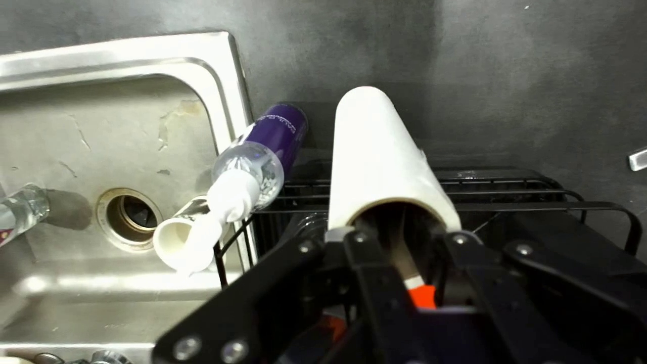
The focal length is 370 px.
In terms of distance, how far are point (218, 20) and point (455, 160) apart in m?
0.27

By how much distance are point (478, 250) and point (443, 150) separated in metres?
0.26

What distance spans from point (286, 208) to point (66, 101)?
460 millimetres

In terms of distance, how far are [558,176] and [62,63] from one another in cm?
50.9

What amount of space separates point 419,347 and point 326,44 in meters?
0.32

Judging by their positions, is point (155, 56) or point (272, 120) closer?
point (272, 120)

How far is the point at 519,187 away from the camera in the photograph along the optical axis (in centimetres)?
31.7

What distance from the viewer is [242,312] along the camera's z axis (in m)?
0.09

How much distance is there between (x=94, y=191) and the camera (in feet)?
2.01

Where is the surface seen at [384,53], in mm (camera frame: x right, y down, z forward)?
(55, -118, 340)

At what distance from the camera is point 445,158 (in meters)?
0.37

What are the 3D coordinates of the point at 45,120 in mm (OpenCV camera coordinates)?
(-425, -95, 566)

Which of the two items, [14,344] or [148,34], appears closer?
[148,34]

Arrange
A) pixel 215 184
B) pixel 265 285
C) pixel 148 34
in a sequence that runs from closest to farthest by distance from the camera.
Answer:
pixel 265 285
pixel 215 184
pixel 148 34

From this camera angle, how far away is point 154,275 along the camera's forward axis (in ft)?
2.17

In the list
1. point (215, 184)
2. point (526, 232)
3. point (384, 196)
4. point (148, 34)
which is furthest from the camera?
point (148, 34)

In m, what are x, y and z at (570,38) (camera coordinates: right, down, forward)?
(0.211, -0.123, 0.319)

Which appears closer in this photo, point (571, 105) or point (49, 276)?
point (571, 105)

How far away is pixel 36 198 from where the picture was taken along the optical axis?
0.62 meters

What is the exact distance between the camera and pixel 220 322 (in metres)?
0.09

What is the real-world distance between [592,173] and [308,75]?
0.29 m

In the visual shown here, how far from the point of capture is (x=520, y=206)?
0.26 meters

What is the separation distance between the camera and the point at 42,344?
593 mm
